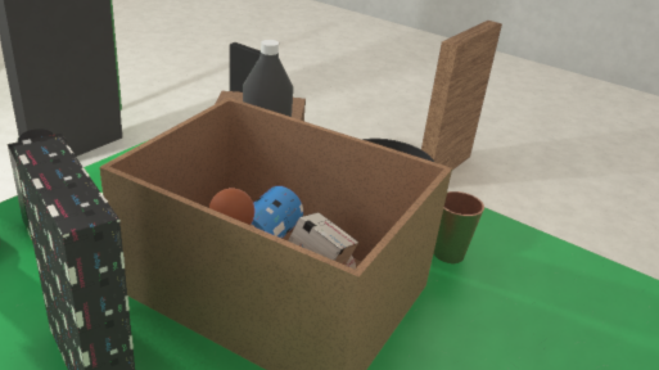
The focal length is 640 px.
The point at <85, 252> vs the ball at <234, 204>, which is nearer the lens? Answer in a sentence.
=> Of the point at <85, 252> and the ball at <234, 204>, nearest the camera position is the point at <85, 252>.
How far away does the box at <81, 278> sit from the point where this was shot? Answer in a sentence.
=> The distance from the camera to the box at <81, 278> is 638 mm.
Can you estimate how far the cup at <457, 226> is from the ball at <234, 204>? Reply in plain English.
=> Straight-line distance, the ball at <234, 204> to the cup at <457, 226>: 405 mm.
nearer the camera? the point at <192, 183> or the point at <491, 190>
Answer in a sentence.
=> When the point at <192, 183> and the point at <491, 190> are compared by distance to the camera, the closer is the point at <192, 183>.
